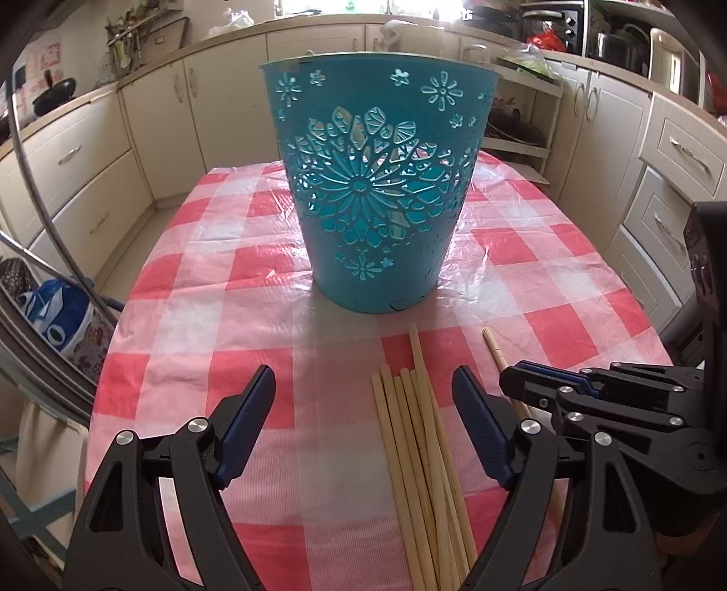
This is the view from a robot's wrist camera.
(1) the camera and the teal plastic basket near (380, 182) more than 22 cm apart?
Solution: No
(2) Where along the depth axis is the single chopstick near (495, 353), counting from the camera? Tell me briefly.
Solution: About 16.9 cm.
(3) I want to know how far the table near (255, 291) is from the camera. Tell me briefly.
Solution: Around 20.6 cm.
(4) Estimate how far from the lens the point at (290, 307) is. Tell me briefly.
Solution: Around 19.7 cm.
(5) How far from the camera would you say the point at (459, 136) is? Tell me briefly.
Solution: Approximately 10.3 cm.
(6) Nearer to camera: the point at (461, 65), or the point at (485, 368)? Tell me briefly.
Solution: Pretty sure it's the point at (461, 65).
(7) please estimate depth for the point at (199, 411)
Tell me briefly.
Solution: It's 13.9 cm away.
